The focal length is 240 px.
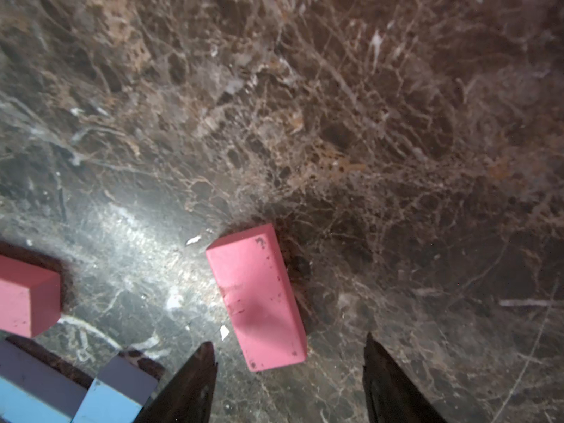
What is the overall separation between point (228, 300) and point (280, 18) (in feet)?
0.350

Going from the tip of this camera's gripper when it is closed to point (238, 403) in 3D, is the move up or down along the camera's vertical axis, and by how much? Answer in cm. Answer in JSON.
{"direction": "down", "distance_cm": 5.0}

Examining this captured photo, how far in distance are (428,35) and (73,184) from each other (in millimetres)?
161

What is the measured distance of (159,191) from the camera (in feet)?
0.364

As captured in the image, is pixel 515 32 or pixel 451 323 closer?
pixel 515 32

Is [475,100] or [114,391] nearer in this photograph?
[475,100]

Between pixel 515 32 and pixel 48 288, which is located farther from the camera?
pixel 48 288

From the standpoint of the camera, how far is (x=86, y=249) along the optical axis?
4.81 inches

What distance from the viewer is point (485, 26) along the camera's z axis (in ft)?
0.276

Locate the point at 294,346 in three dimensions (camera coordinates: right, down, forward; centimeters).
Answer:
(0.6, 5.6, 10.4)

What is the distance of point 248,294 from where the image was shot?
10.2 centimetres

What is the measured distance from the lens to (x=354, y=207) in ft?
0.338

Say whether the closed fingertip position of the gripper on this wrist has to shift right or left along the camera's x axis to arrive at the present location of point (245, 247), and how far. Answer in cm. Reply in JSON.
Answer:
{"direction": "left", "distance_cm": 1.7}

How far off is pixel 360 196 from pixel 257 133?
1.99 inches

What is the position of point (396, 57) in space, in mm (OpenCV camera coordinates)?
(43, -54, 89)

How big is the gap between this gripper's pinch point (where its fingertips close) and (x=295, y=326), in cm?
1.2

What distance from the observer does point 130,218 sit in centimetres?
11.6

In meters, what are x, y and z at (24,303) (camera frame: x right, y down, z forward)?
(-0.124, 0.041, 0.116)

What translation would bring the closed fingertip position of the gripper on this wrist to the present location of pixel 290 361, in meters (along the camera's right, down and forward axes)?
(0.001, 0.011, 0.013)

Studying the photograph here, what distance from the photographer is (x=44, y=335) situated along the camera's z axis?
13.9 cm

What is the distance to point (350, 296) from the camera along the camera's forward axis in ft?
0.369

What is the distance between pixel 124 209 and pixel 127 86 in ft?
0.167

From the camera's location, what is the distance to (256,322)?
104 mm

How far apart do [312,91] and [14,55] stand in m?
0.126

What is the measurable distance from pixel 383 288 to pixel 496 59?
3.70 inches
